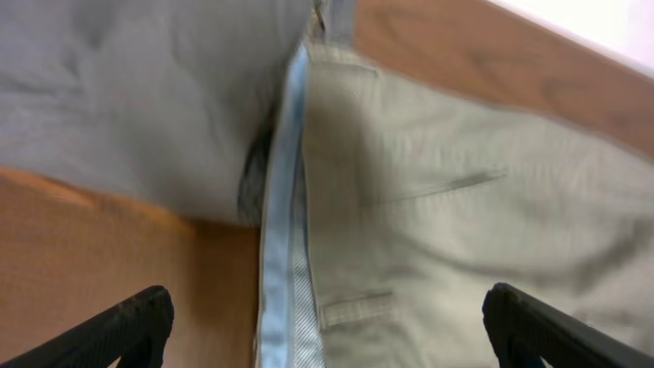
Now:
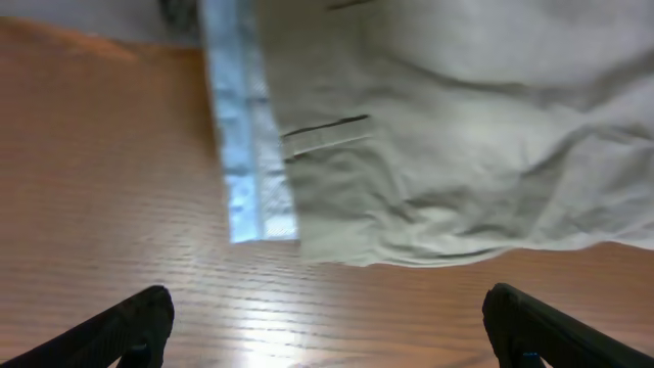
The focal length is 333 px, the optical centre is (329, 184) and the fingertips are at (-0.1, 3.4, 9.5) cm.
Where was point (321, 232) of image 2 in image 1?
out of view
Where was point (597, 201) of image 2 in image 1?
out of view
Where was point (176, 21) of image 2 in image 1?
[244, 205]
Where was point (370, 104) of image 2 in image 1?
[393, 282]
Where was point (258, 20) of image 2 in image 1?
[304, 208]
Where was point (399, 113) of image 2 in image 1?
[418, 291]
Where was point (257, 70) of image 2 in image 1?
[299, 246]
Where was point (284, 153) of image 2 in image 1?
[323, 323]
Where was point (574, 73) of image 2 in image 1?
[556, 262]
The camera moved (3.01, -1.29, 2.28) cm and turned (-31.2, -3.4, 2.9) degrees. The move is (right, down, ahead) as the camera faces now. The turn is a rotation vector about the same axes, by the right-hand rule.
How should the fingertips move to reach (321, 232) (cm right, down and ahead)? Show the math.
In image 1: out of view, so can't triangulate
Depth ≈ 17.7 cm
Right of the camera = (x − centre x) × depth ÷ focal length = (321 − 329) × 17.7 ÷ 333 = -0.4 cm
Down from the camera = (y − centre y) × depth ÷ focal length = (232 − 184) × 17.7 ÷ 333 = 2.6 cm
From the fingertips = (right, down, depth) − fingertips = (-0.4, 2.6, 17.7) − (-0.1, 3.4, 9.5) = (-0.3, -0.8, 8.2) cm
Is that point where the fingertips would close? no
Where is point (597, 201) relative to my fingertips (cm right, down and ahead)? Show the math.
In image 1: out of view, so can't triangulate
Depth ≈ 21.5 cm
Right of the camera ≈ 17.5 cm
Down from the camera ≈ 1.1 cm
From the fingertips = (right, down, depth) − fingertips = (17.5, 1.1, 21.5) − (-0.1, 3.4, 9.5) = (17.6, -2.3, 12.0) cm
Is that point where the fingertips would close? no
